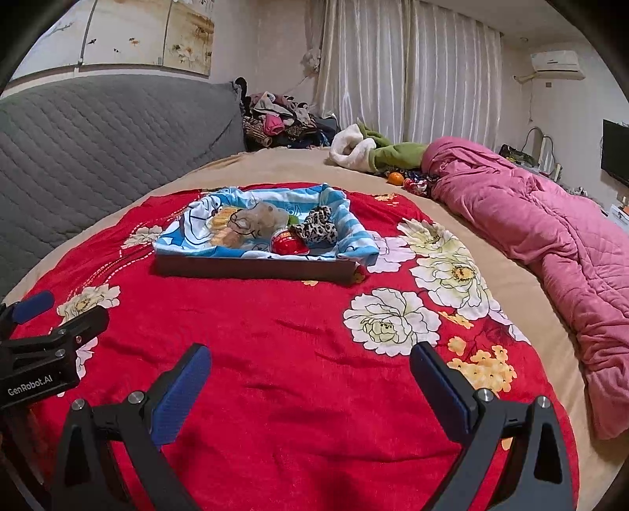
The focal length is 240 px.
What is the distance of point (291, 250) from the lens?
33.7 cm

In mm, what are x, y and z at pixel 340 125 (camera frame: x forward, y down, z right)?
(2224, -1600, 301)

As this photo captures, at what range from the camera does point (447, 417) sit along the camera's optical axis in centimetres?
6.9

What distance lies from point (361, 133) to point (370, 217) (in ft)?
2.72

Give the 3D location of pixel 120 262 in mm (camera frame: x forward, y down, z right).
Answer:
(327, -22, -339)

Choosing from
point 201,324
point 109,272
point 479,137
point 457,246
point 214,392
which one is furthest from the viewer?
point 479,137

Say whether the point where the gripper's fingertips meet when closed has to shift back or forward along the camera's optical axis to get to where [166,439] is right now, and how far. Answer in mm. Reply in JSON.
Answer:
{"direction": "back", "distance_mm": 71}

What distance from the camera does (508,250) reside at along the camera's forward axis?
44.6cm

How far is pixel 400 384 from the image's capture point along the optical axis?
19.1 centimetres

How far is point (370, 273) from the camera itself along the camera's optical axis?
33.8cm

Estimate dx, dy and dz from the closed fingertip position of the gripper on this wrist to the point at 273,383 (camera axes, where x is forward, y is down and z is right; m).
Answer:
(0.058, 0.054, -0.034)

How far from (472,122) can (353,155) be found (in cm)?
228.2

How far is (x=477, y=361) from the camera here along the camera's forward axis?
190 millimetres

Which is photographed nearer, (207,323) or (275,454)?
(275,454)

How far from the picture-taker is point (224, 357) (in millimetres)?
205

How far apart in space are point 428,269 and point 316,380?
245 millimetres

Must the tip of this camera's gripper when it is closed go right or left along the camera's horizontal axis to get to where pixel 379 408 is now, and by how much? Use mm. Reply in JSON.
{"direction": "right", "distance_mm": 55}

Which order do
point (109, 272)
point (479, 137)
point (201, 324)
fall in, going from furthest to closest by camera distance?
point (479, 137) > point (109, 272) > point (201, 324)

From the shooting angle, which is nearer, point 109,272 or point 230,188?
point 109,272

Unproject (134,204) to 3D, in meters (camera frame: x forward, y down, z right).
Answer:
(0.656, -0.248, -0.625)

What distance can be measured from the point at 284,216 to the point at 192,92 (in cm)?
126.7

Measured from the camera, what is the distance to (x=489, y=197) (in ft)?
1.63

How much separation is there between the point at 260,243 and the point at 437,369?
35.6cm

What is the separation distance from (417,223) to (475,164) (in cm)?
46.6

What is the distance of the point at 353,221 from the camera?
37.4cm

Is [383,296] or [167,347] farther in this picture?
[383,296]

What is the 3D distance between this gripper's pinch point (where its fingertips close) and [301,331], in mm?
117
